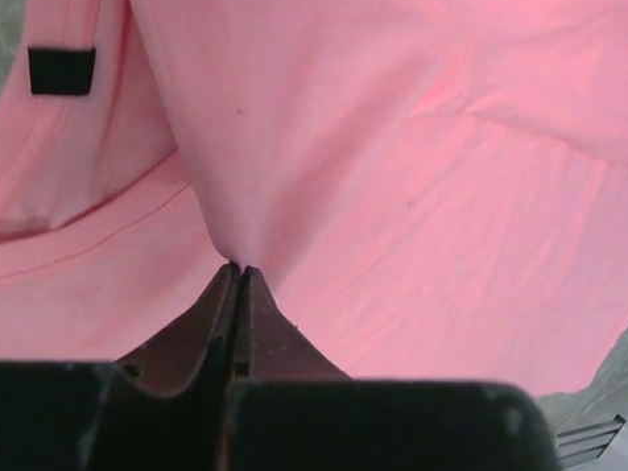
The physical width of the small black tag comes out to 21 mm.
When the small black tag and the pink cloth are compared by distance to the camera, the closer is the small black tag.
